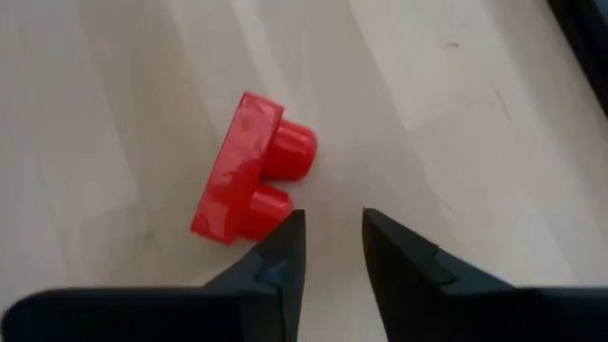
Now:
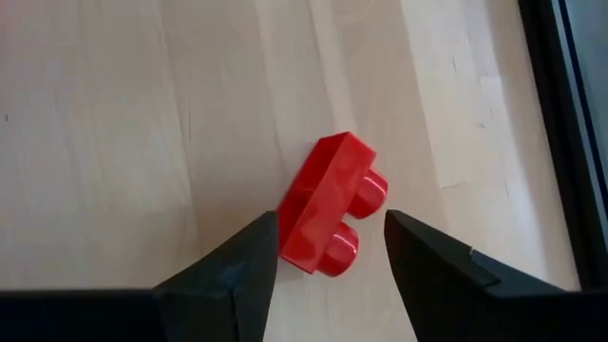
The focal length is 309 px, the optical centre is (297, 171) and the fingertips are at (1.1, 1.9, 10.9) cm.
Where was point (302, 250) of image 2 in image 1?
[213, 220]
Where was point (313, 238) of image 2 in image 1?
[222, 203]
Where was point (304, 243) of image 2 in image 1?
[214, 212]
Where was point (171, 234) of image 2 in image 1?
[125, 228]
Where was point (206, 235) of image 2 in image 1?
[156, 224]
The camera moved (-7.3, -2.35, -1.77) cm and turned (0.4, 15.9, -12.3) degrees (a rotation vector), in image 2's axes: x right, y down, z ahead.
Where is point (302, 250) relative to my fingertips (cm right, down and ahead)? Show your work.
In image 1: (213, 220)
Lens distortion: small
Without the rotation = (213, 220) rotated by (-0.4, -15.9, 12.3) degrees = (101, 197)
Shift in x = 101 − 302 = -201 px
Pixels from centre = 101 − 297 = -196 px
Depth = (focal length × move right − pixels from centre × move ahead) ÷ shift = (309 × (-7.3) − (-196) × (-1.77)) ÷ (-201) = (-2255.7 − 346.92) ÷ (-201) = -2602.62 ÷ (-201) = 12.9 cm
Right of the camera = (x − centre x) × depth ÷ focal length = (302 − 297) × 12.9 ÷ 309 = 0.2 cm
Down from the camera = (y − centre y) × depth ÷ focal length = (250 − 171) × 12.9 ÷ 309 = 3.3 cm
Offset = (right, down, depth) − fingertips = (0.2, 3.3, 12.9) − (1.1, 1.9, 10.9) = (-0.9, 1.4, 2.0) cm
Between the fingers? no
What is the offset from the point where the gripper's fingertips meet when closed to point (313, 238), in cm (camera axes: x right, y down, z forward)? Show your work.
In image 1: (222, 203)
Lens distortion: small
Without the rotation = (222, 203) rotated by (-0.4, -15.9, 12.3) degrees = (116, 180)
Shift in x = 116 − 313 = -197 px
Pixels from centre = 116 − 297 = -181 px
Depth = (focal length × move right − pixels from centre × move ahead) ÷ shift = (309 × (-7.3) − (-181) × (-1.77)) ÷ (-197) = (-2255.7 − 320.37) ÷ (-197) = -2576.07 ÷ (-197) = 13.1 cm
Right of the camera = (x − centre x) × depth ÷ focal length = (313 − 297) × 13.1 ÷ 309 = 0.7 cm
Down from the camera = (y − centre y) × depth ÷ focal length = (238 − 171) × 13.1 ÷ 309 = 2.8 cm
Offset = (right, down, depth) − fingertips = (0.7, 2.8, 13.1) − (1.1, 1.9, 10.9) = (-0.4, 0.9, 2.2) cm
Between the fingers? no
